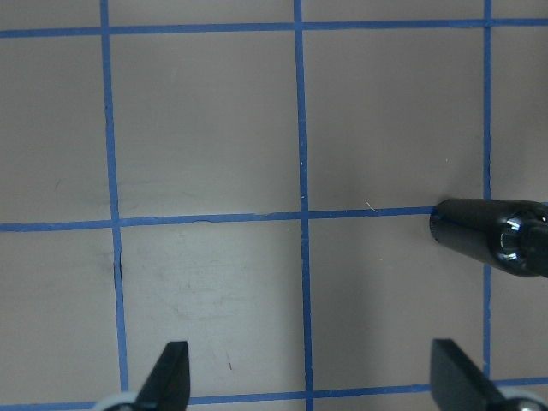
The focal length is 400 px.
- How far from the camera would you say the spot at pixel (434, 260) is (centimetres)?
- 52.4 centimetres
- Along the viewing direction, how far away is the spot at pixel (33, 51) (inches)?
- 19.3 inches
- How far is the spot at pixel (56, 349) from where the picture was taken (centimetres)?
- 51.1 centimetres
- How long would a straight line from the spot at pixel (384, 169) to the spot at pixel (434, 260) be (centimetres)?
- 13.9 centimetres
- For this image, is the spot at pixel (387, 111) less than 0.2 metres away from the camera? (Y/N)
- N
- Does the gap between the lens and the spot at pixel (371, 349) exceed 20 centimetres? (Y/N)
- Y
